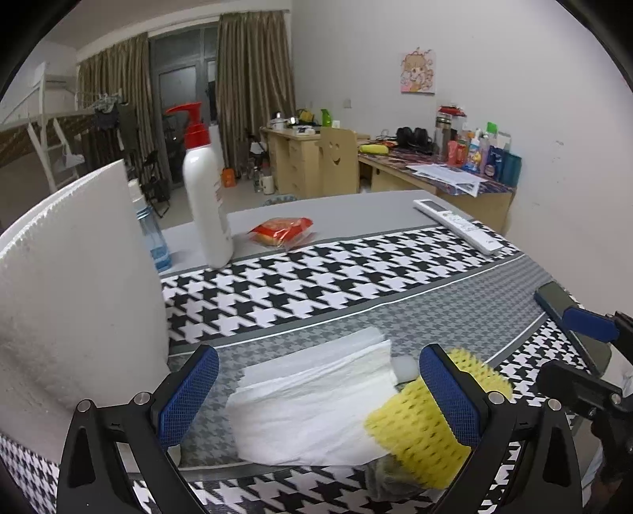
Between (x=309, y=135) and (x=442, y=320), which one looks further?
(x=309, y=135)

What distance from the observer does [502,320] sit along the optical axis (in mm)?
207

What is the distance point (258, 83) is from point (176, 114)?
1273mm

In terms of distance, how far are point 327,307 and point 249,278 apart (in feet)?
0.315

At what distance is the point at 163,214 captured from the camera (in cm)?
232.5

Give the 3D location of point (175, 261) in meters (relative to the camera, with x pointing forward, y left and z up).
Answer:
(0.297, 0.198, 0.020)

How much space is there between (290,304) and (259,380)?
8.5 cm

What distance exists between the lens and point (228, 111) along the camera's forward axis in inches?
105.10

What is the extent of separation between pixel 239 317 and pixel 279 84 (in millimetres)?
3736

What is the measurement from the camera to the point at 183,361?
0.178m

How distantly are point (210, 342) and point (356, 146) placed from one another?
907mm

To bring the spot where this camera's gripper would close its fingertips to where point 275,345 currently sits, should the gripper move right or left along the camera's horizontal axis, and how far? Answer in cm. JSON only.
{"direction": "left", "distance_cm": 3.6}

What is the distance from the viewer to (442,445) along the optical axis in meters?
0.094

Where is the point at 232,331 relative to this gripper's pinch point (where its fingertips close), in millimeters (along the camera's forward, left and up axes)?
(77, 78, -16)

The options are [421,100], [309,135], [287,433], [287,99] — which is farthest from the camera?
[287,99]

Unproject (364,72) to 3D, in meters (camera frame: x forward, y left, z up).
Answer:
(1.391, -0.358, 1.583)

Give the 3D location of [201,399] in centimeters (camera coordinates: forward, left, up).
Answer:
(8.2, 4.8, -5.1)

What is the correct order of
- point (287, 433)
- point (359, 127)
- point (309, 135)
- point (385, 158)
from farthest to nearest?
point (359, 127) > point (309, 135) > point (385, 158) > point (287, 433)

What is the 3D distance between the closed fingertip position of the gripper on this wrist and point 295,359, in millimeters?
49

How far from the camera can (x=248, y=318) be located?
0.221 m

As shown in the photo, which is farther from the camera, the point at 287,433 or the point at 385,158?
the point at 385,158

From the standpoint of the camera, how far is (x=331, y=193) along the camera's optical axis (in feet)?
3.988

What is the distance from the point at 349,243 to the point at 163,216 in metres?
2.747

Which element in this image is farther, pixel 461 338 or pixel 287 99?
pixel 287 99

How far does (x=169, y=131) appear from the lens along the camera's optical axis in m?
2.632

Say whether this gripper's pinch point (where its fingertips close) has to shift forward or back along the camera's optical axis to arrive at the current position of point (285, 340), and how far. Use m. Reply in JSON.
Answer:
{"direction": "forward", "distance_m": 0.071}

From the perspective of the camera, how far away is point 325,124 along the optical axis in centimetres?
214.5
